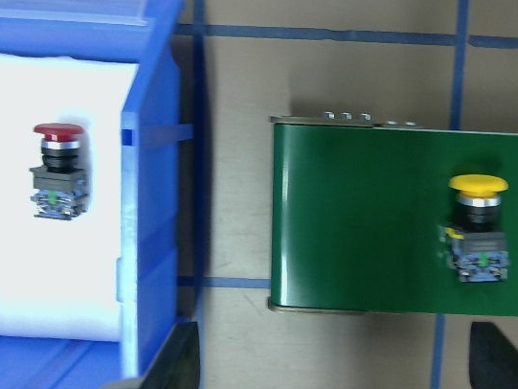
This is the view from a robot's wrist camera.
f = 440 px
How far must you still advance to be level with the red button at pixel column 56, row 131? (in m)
Around 0.204 meters.

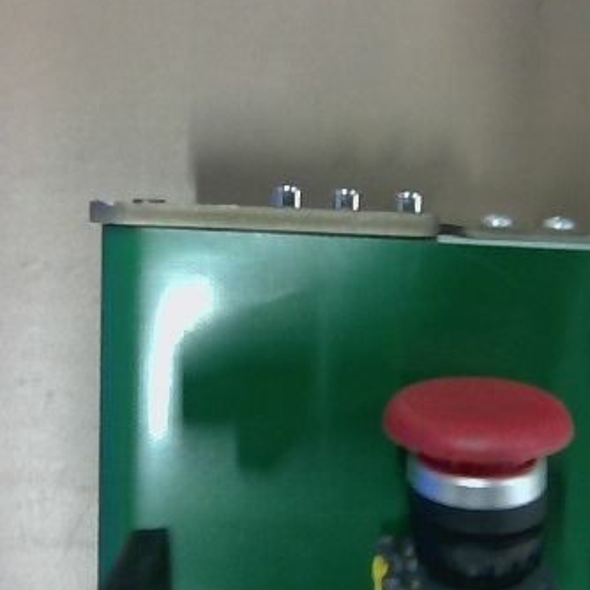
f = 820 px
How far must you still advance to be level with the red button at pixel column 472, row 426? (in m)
Around 0.022 meters.

